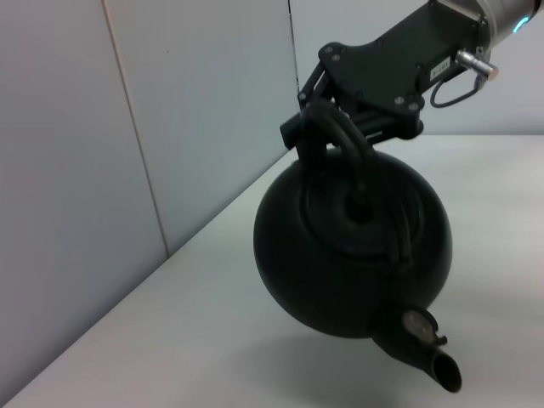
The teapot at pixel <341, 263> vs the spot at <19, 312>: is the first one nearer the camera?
yes

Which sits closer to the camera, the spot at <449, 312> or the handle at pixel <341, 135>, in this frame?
handle at pixel <341, 135>

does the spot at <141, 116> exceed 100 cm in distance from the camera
no

